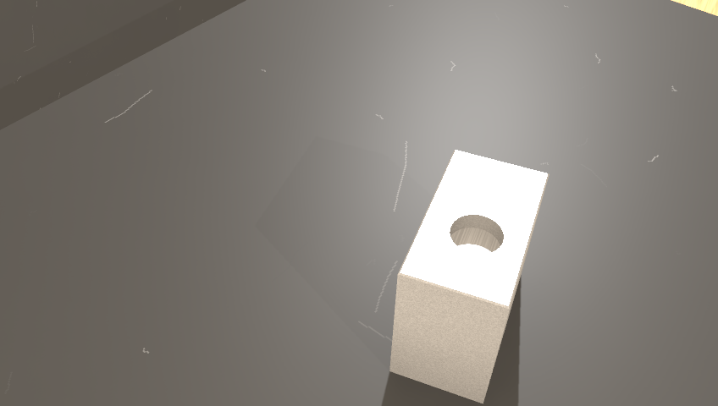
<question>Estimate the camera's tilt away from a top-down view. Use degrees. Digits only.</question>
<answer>45</answer>
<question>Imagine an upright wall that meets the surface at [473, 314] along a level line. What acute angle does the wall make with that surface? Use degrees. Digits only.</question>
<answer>0</answer>
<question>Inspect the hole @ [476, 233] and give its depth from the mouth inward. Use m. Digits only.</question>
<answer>0.006</answer>
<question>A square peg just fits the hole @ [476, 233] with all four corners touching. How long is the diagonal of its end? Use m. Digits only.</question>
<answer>0.017</answer>
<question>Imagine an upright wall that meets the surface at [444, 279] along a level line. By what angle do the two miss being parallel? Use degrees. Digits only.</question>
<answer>90</answer>
